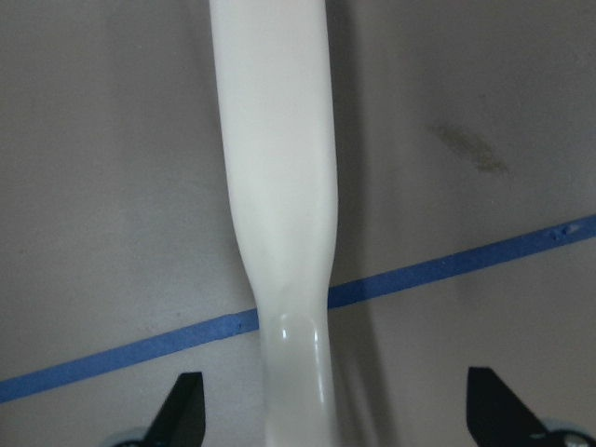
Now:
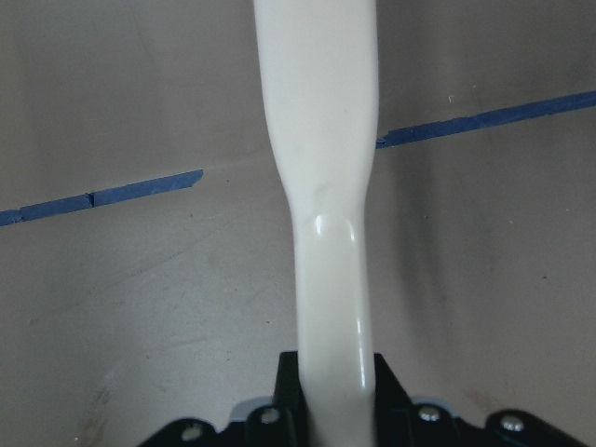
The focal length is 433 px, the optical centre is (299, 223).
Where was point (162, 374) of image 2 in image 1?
out of view
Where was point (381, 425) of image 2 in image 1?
on the gripper
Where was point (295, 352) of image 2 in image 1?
moved
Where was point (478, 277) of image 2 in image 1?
out of view
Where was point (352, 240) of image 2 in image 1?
moved
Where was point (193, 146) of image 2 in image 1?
out of view
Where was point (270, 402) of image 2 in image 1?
on the gripper
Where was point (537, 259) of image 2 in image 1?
out of view
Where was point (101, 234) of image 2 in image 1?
out of view
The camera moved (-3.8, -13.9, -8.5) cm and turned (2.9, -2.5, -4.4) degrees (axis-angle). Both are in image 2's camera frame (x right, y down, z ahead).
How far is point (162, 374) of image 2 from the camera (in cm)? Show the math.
Same point in image 1: out of view, so can't triangulate
Depth by eye ≈ 28.9 cm
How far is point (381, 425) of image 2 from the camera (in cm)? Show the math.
Same point in image 1: it moves with the camera, so can't triangulate
Depth by eye ≈ 12.5 cm
